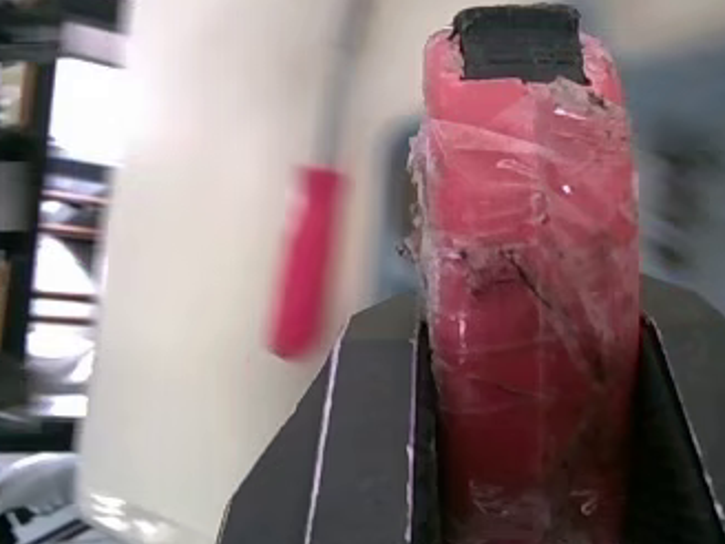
| pixel <332, 480> ↔ the tape measure seen at <527, 169> distance | 3cm |
| the tape measure seen at <527, 169> depth | 7cm |
| camera range to pixel <337, 425> | 7cm |
| distance from pixel <337, 425> to pixel <551, 348> | 2cm |
